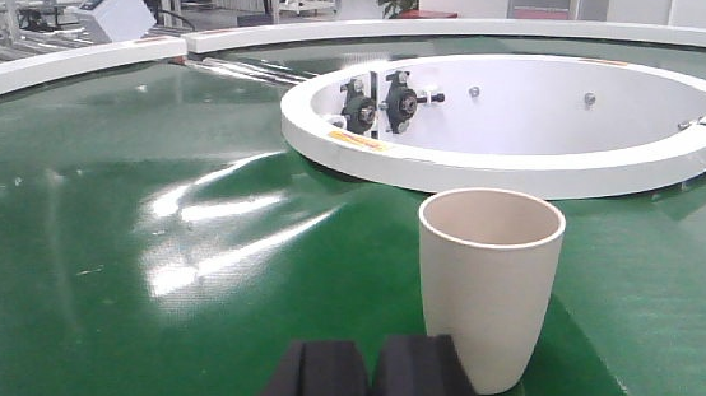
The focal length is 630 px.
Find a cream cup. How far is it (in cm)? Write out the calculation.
Location: (492, 285)
Endpoints: (421, 276), (548, 303)
Size in the image = sqrt((548 - 421)^2 + (303 - 276)^2) = 130 px
Real size: about 6.9 cm
Distance = focal length * real size / size in the image = 630 * 6.9 / 130 = 33.4 cm
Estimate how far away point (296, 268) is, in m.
0.489
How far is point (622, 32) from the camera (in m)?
1.479
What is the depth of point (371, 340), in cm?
40.2
